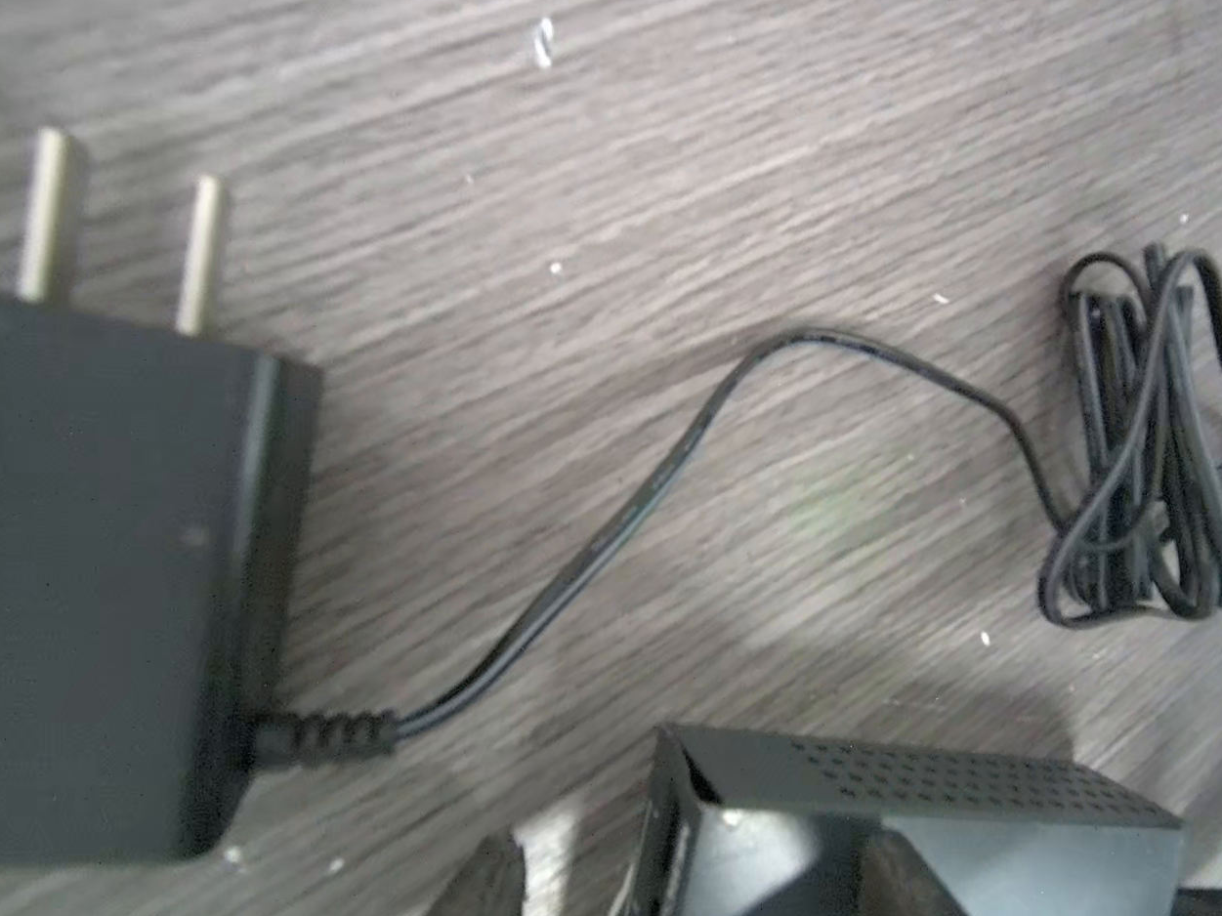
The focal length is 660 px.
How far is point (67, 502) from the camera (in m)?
0.058
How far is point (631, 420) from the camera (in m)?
0.102
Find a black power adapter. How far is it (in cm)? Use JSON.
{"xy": [40, 492], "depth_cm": 5.7}
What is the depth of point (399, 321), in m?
0.089
